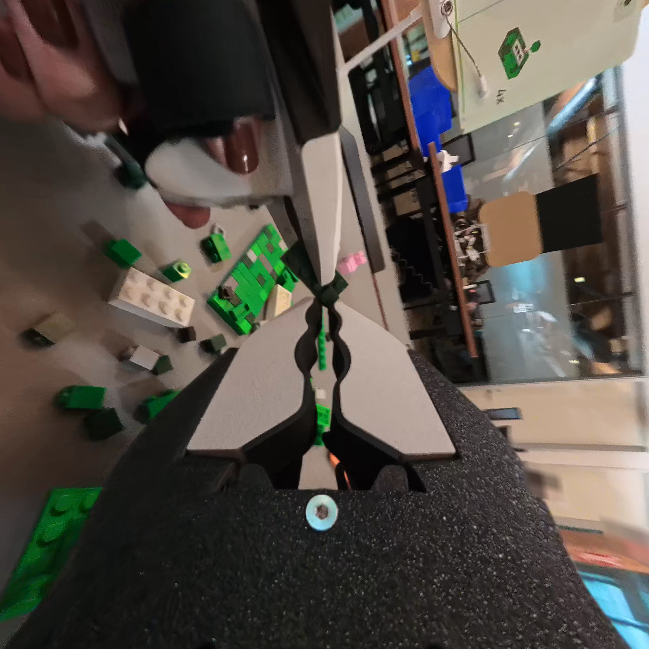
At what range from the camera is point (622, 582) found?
3353 mm

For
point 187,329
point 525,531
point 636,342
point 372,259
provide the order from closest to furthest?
point 525,531
point 187,329
point 372,259
point 636,342

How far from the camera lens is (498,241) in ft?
4.725

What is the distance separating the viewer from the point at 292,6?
0.067 meters

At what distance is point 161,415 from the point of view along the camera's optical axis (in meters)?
0.071

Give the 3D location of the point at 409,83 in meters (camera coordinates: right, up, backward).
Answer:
(0.490, 1.385, -1.564)

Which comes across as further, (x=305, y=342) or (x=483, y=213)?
(x=483, y=213)

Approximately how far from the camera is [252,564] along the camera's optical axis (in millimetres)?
43

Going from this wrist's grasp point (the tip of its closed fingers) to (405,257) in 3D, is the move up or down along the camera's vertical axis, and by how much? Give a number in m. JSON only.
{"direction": "up", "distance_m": 0.403}

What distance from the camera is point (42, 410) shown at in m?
0.095

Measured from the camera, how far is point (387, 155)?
2.634 meters

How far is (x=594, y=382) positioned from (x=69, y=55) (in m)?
4.567

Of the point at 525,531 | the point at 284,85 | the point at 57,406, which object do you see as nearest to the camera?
the point at 525,531

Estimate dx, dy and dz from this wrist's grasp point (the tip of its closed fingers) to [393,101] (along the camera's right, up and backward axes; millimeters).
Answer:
(384, 1221, -1363)

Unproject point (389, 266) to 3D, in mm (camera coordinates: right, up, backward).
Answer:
(142, 127, -594)

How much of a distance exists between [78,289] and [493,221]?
172.7cm

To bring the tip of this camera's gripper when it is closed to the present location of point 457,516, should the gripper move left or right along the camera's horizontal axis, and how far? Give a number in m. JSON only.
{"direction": "right", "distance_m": 0.024}

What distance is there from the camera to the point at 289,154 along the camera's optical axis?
3.56 inches

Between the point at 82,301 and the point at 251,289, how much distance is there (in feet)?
0.306

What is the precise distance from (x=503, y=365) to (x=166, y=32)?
172.50 inches

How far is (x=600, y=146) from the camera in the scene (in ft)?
9.167

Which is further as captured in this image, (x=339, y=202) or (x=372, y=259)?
(x=372, y=259)

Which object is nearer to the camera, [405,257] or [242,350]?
[242,350]

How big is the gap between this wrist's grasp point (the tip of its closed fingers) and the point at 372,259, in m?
0.368

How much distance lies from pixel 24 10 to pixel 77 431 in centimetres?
12.1

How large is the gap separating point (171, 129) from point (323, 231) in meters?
0.053

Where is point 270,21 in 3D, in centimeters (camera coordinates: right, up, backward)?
(-1.4, 7.8, -7.0)
